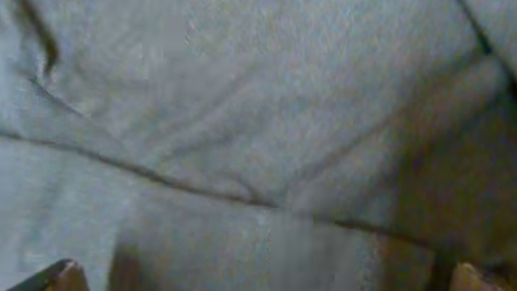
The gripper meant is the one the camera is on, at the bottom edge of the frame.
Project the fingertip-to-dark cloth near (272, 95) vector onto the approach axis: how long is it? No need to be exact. About 31 millimeters
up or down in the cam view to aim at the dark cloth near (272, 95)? Up
